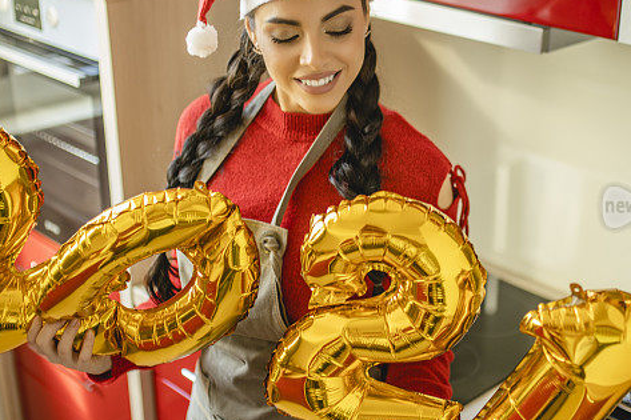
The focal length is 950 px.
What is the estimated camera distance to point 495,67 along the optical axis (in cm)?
183

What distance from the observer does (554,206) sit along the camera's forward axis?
72.0 inches

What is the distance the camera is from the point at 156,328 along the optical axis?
1.09m

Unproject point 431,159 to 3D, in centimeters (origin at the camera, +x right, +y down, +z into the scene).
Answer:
(16, -7, 131)

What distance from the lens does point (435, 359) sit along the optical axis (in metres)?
1.28

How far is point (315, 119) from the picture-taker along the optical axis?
51.9 inches

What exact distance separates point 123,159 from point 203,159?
0.47m

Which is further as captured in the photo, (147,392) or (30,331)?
(147,392)

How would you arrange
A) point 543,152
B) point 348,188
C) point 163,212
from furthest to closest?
point 543,152, point 348,188, point 163,212

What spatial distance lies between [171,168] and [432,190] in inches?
15.5

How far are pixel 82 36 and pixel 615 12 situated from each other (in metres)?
0.99

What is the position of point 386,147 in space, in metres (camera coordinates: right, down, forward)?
(0.10, -0.09, 1.29)

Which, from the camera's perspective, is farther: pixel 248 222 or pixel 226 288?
pixel 248 222

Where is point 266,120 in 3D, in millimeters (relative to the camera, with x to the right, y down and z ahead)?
(-71, -128, 1366)

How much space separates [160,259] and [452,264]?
61 centimetres

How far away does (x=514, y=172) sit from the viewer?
73.6 inches

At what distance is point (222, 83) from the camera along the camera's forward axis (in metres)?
1.41

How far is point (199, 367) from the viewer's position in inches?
58.2

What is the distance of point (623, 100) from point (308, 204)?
2.28 ft

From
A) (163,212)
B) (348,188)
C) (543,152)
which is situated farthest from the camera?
(543,152)

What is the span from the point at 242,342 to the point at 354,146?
332 millimetres

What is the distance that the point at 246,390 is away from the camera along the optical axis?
1.37m
